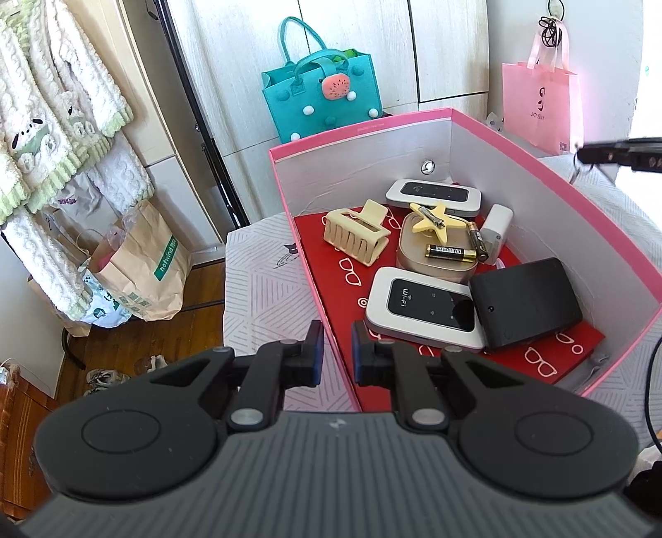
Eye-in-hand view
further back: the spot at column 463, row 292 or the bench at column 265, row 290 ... the bench at column 265, row 290
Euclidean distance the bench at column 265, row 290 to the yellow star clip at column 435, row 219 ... 17.3 centimetres
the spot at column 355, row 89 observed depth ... 73.7 centimetres
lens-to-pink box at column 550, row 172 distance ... 19.6 centimetres
